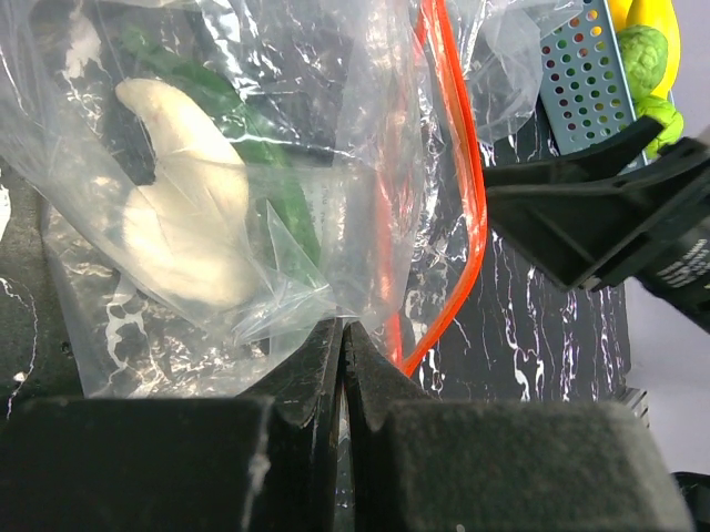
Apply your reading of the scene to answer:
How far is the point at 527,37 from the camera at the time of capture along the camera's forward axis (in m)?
0.326

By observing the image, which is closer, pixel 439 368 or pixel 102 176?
pixel 102 176

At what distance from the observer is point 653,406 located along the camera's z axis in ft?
2.308

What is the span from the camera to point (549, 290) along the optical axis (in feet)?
1.551

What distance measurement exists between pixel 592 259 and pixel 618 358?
19.58 inches

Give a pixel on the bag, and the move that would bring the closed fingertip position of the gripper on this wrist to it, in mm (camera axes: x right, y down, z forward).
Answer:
(366, 144), offset (11, -79, 59)

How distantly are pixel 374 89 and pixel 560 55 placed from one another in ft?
1.063

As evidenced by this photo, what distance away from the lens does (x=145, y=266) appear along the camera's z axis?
17.6 cm

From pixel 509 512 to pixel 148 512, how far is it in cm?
2.4

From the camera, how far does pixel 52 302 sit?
0.158 meters

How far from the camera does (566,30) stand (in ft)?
1.340

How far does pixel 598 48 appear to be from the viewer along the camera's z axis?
407 millimetres

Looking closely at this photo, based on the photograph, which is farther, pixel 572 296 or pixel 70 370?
pixel 572 296

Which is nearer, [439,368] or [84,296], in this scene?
[84,296]

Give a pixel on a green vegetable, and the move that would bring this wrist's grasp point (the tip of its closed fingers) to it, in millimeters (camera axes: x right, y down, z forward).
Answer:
(291, 211), offset (-24, -46, 52)

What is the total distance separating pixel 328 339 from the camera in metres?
0.115

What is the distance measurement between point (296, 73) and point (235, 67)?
1.15 inches

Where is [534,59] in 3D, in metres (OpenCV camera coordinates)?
(0.140, -0.158, 0.323)

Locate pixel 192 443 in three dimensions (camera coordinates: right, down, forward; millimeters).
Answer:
(-11, 13, 31)
